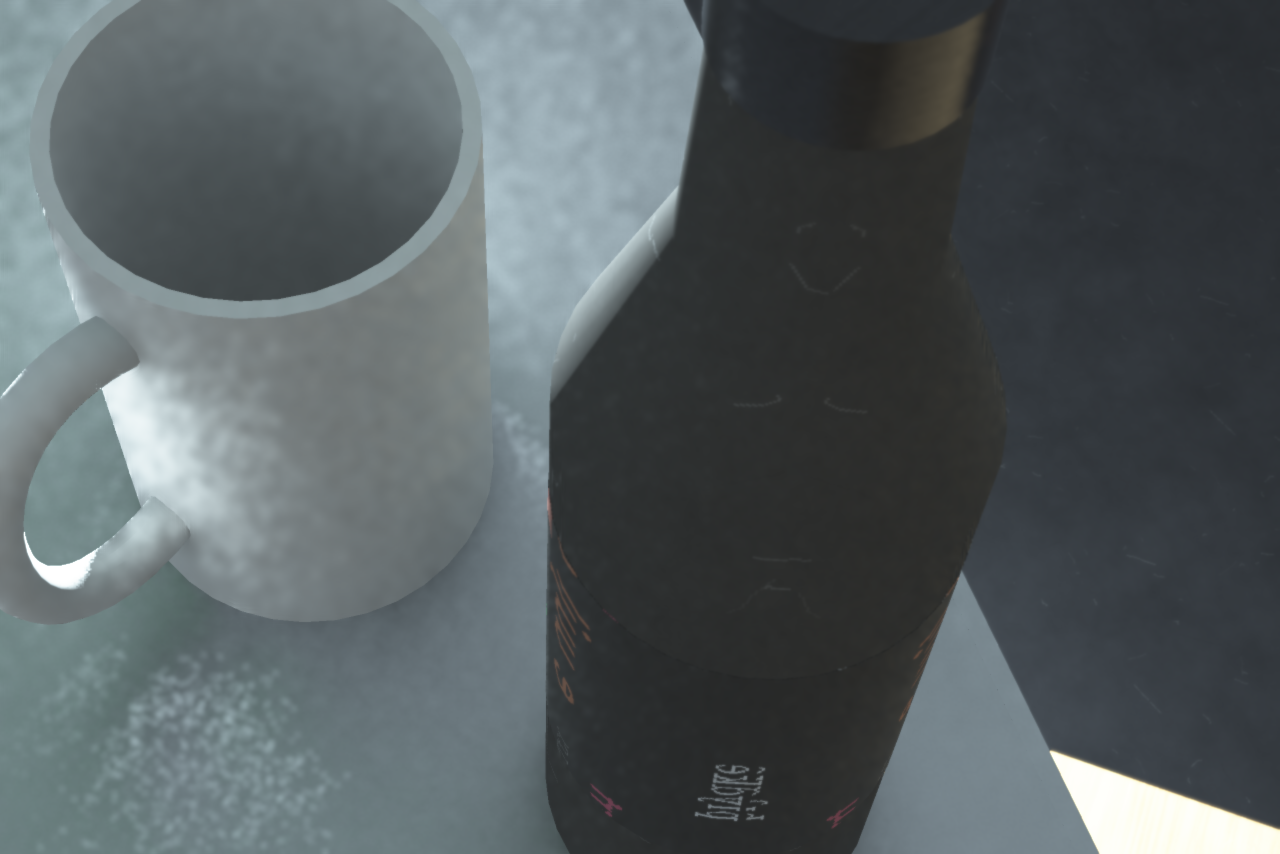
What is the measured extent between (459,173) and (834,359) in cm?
10.8

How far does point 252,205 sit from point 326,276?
2.9 centimetres

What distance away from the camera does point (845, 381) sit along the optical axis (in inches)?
10.35

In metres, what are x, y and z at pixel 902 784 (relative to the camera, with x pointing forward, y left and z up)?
(0.422, -0.048, -0.066)

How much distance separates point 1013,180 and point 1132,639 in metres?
0.416

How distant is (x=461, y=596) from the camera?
43.7 centimetres

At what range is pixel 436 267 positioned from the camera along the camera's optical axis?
1.157ft

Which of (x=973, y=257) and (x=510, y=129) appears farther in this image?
(x=973, y=257)

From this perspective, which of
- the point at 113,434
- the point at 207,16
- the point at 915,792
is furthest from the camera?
the point at 113,434

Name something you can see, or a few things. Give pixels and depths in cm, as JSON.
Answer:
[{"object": "mug", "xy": [262, 400], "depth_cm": 35.9}]

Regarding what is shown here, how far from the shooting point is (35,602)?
0.380 metres

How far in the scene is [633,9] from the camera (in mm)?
507

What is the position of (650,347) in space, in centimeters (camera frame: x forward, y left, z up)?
(27.2, -0.1, 0.9)

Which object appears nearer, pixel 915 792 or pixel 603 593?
pixel 603 593

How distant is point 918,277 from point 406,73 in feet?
0.492

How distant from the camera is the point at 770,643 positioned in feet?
0.973

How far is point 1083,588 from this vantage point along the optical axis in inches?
68.07

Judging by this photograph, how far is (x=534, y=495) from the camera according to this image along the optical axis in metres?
0.448
